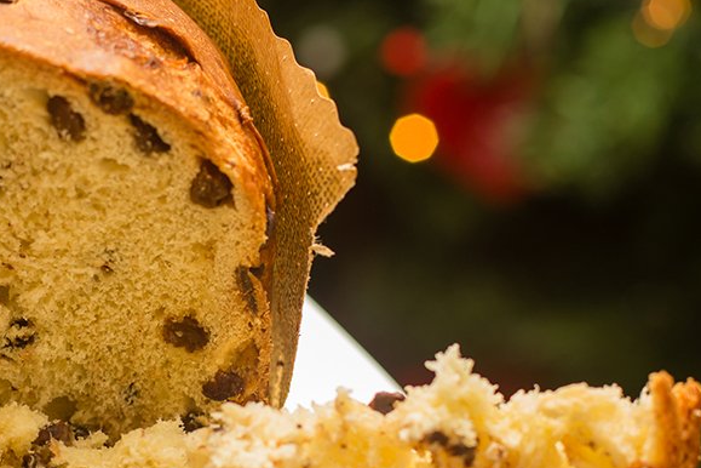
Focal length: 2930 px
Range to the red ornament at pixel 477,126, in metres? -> 0.719 m
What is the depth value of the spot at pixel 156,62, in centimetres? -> 51.8 cm
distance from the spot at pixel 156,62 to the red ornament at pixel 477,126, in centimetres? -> 21.6 cm
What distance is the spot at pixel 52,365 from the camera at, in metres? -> 0.543 m
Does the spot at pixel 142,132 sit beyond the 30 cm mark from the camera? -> yes
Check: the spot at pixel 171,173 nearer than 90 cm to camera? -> yes
